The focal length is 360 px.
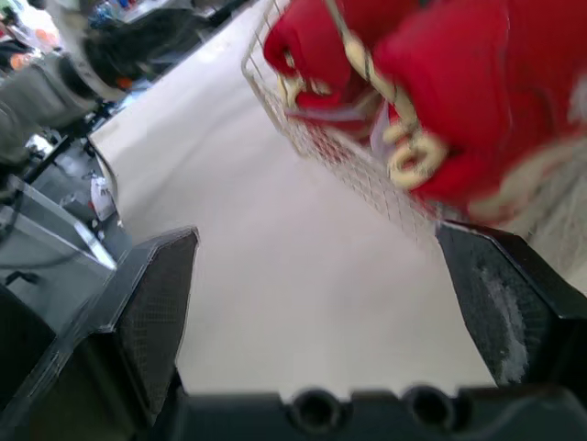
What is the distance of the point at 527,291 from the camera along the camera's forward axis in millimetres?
64

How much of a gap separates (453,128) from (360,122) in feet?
0.273

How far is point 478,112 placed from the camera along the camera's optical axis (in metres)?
0.107

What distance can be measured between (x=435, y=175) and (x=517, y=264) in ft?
0.212

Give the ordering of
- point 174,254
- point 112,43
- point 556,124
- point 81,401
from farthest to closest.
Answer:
point 112,43 > point 556,124 > point 174,254 > point 81,401

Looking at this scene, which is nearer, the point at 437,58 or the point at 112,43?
the point at 437,58

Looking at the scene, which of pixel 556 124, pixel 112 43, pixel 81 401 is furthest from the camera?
pixel 112 43

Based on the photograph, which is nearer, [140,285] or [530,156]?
[140,285]

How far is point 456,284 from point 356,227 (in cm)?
20.3

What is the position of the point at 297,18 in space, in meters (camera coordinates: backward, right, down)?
(-0.164, 0.000, -0.092)

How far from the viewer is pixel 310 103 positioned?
19.4 centimetres

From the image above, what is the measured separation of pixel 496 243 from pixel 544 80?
66 millimetres

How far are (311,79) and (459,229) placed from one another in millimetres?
119

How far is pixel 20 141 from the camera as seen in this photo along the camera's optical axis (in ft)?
1.240

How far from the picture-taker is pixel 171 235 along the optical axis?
9.0 cm

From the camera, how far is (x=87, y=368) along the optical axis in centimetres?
5.7

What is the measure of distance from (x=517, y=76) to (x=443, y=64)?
0.022 meters

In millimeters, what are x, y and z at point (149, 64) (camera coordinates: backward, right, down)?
(-348, -144, -152)

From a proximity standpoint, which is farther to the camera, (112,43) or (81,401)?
(112,43)

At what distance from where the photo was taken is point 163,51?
1.119 feet

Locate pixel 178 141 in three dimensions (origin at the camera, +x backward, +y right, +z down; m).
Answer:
(-0.504, -0.167, -0.110)

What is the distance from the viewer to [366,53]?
0.427ft

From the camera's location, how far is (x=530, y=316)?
0.207ft
